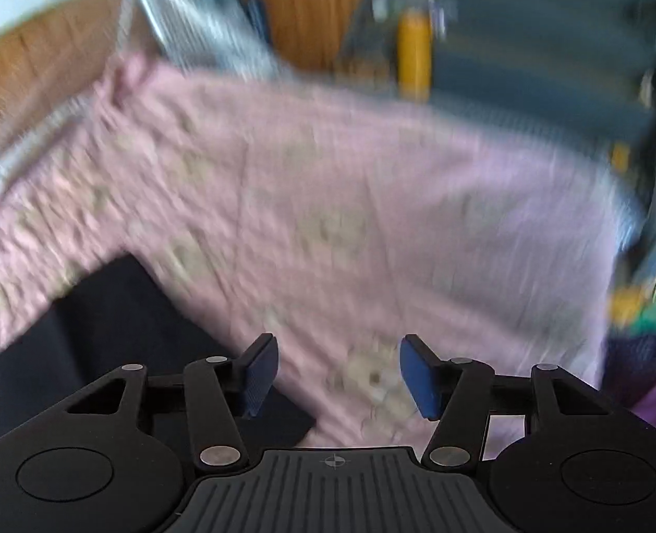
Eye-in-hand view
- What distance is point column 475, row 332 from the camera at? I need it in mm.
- 227 mm
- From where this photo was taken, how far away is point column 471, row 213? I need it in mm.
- 295 mm
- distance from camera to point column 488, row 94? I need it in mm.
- 889 mm
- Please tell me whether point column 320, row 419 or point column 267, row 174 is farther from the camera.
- point column 267, row 174
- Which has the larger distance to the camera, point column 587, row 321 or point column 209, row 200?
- point column 209, row 200
